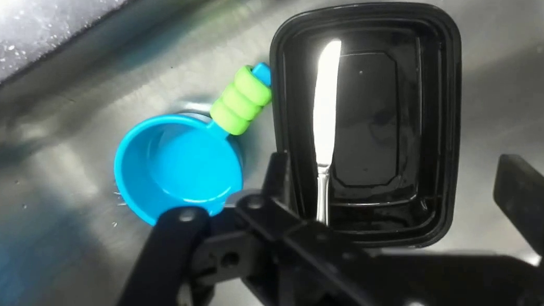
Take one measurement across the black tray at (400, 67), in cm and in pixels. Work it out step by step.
Real size ≈ 15.8 cm
Opposite edges: (275, 125), (459, 123)
Apparent size = √((459 − 275)² + (125 − 123)²) = 184 px
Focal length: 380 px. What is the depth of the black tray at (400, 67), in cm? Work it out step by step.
Depth = focal length × real size ÷ apparent size = 380 × 15.8 ÷ 184 = 32.6 cm
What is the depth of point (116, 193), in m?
0.392
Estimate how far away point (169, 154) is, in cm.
37.7
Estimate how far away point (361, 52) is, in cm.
33.1
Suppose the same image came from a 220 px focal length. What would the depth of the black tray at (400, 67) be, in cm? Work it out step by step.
Depth = focal length × real size ÷ apparent size = 220 × 15.8 ÷ 184 = 18.9 cm
